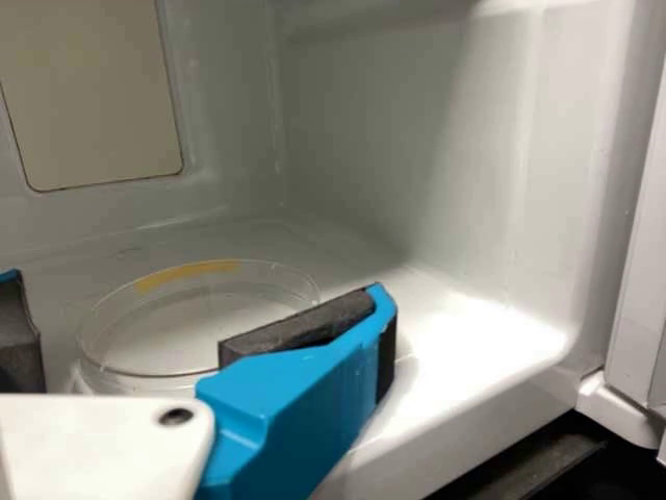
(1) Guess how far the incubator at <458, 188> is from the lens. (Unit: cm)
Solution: about 22.6cm
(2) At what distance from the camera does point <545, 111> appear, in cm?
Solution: about 17.4cm
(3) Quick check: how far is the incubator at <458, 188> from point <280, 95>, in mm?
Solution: about 191mm
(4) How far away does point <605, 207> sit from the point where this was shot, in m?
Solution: about 0.166m
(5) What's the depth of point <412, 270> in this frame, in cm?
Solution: about 26.5cm
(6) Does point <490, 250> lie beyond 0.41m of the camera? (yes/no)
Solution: no
